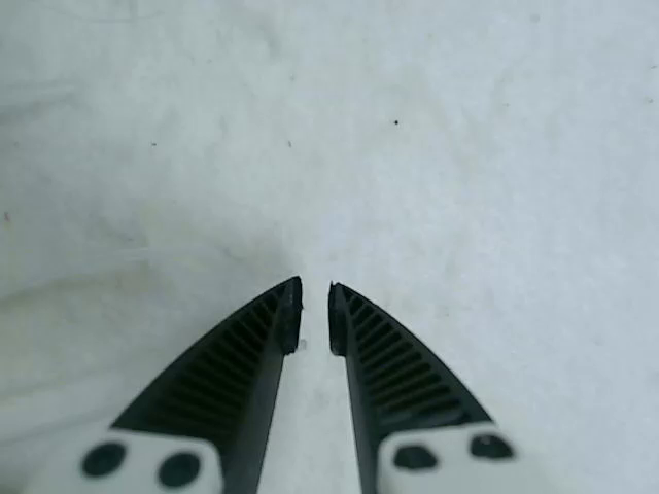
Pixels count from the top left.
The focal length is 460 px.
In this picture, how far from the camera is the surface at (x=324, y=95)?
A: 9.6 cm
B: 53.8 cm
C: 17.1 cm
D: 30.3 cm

C: 17.1 cm

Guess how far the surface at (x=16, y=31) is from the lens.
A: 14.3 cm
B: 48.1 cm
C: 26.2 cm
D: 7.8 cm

A: 14.3 cm

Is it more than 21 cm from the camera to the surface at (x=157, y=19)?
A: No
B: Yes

A: No

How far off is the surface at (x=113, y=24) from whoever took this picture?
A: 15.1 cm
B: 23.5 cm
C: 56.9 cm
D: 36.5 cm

A: 15.1 cm

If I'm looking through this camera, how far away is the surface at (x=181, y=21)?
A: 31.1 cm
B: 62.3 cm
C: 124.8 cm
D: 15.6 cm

D: 15.6 cm

